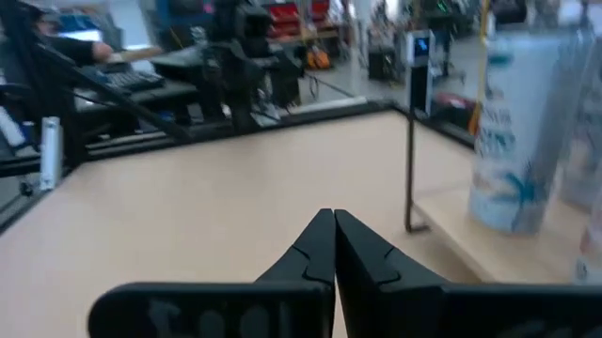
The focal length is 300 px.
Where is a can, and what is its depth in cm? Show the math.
Position in the image: (536, 59)
Endpoints: (517, 232), (541, 31)
Size in the image = √((541 − 517)² + (232 − 31)²) = 202 px
Real size ≈ 14.6 cm
Depth = focal length × real size / size in the image = 300 × 14.6 / 202 = 21.7 cm
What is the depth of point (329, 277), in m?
0.06
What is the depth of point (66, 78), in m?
0.63
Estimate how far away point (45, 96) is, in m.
0.60
